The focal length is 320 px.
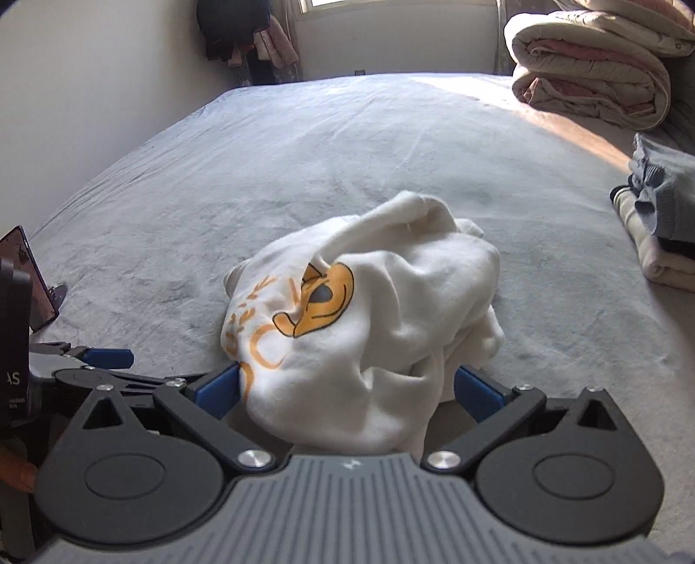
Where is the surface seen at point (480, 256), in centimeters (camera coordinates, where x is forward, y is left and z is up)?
(18.9, -8.2, 2.0)

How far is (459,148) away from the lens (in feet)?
1.604

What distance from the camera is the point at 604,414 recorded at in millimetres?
63

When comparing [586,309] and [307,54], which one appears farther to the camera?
[307,54]

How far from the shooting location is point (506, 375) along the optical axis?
205mm

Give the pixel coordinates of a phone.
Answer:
[33,278]

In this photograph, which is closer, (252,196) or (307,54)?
(252,196)

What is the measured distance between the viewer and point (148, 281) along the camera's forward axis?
356mm

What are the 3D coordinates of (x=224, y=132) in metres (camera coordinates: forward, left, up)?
(0.837, 0.373, 0.465)

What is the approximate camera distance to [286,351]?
0.131 meters

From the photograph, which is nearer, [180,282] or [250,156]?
[180,282]

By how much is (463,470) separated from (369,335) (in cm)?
9.6

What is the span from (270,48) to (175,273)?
7.788 ft

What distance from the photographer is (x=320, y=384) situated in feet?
0.387

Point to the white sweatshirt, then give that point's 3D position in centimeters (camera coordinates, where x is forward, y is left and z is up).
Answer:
(391, 313), at (16.0, -2.1, -1.2)

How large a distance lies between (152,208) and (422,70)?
220.6cm

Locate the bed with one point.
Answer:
[391, 143]

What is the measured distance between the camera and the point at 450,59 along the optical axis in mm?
1800

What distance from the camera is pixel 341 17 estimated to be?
1.775 m

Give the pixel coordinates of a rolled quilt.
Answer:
(595, 78)

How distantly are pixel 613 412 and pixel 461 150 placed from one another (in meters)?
0.504
